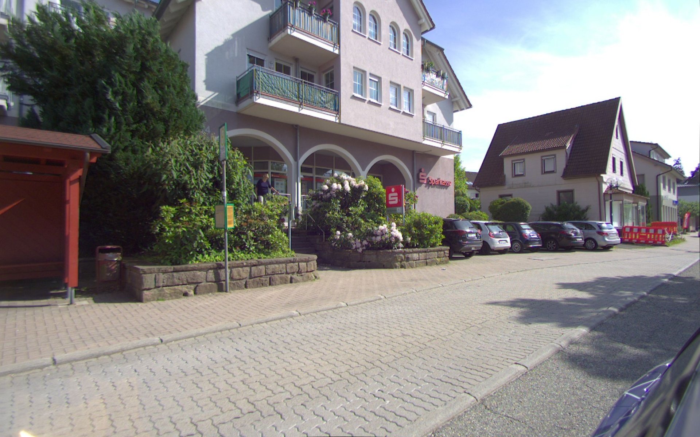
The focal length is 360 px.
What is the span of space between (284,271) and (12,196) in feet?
17.8

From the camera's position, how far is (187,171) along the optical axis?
7822 millimetres

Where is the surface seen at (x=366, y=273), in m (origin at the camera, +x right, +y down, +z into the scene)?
(0.58, 1.53, 9.74)

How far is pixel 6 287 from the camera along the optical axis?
7410 mm

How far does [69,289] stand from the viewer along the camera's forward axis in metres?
7.16

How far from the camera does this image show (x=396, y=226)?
11400 mm

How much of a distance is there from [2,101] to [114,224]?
345 inches

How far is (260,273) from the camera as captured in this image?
7669mm

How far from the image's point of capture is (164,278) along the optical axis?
646 cm

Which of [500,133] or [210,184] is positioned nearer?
[210,184]

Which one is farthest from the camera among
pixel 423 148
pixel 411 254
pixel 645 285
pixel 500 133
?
pixel 500 133

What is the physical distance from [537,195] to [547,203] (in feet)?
2.96

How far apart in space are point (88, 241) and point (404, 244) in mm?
8600

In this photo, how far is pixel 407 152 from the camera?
2035 cm

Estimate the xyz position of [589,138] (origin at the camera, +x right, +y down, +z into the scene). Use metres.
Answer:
(18.45, -5.52, 27.36)

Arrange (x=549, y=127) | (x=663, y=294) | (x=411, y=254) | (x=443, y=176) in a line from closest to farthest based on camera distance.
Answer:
(x=663, y=294)
(x=411, y=254)
(x=443, y=176)
(x=549, y=127)

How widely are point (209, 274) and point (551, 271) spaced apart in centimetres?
989

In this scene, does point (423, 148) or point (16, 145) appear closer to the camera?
point (16, 145)

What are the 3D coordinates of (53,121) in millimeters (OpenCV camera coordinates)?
(-6594, -2033, 8178)

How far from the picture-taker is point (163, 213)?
690 cm

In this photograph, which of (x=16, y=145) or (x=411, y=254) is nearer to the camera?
(x=16, y=145)

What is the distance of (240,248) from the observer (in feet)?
26.9

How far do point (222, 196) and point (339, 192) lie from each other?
173 inches
